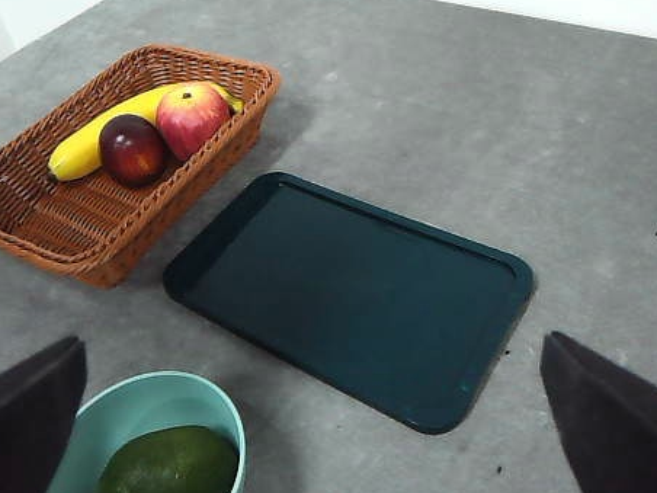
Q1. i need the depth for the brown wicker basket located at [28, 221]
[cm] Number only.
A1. 60.5

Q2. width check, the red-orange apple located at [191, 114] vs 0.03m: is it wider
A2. yes

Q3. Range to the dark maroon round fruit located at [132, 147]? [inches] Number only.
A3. 23.2

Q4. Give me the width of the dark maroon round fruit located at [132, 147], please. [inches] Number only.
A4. 2.6

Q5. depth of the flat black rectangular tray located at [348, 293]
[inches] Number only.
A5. 20.0

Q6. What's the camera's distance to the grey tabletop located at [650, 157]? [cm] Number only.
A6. 58.3

